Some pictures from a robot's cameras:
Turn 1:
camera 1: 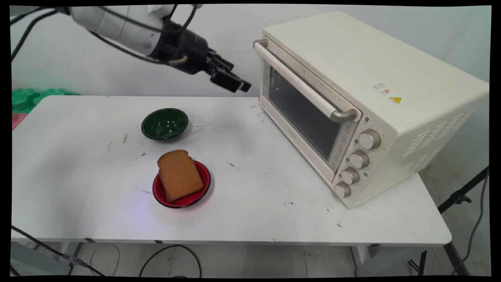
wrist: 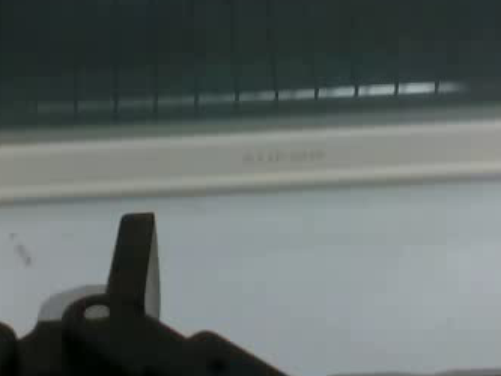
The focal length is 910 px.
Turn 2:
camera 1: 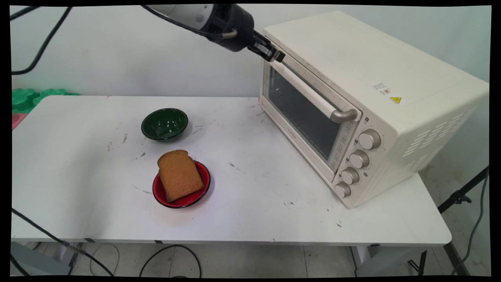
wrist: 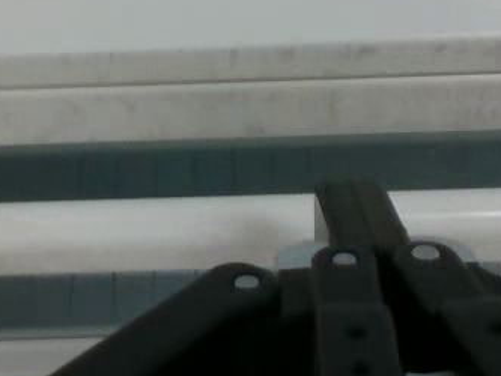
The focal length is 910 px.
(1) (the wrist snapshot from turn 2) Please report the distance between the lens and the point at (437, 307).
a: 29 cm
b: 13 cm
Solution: b
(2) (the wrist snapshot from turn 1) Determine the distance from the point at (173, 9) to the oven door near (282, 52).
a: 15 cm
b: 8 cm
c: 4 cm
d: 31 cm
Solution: b
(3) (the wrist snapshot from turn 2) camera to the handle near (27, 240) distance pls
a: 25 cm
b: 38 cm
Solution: a
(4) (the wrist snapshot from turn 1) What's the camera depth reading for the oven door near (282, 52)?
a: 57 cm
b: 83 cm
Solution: a
